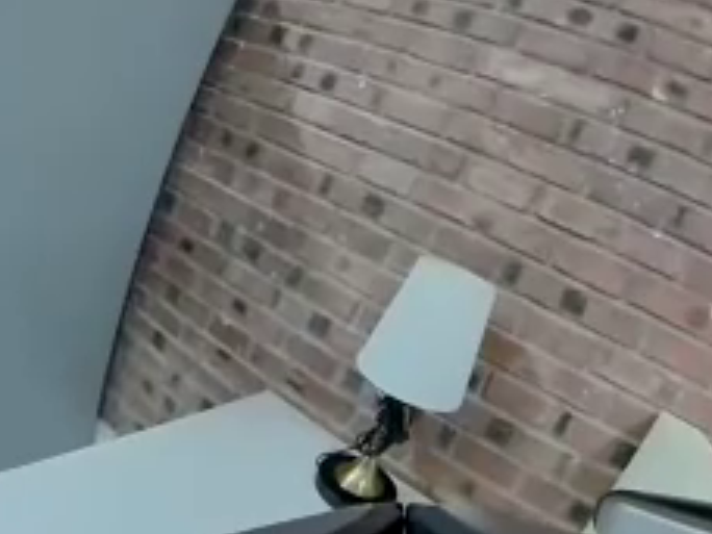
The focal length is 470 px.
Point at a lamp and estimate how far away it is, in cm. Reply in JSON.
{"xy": [416, 357], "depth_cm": 61.2}
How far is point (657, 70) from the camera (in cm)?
64.6
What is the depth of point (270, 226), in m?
0.883
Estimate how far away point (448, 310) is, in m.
0.618
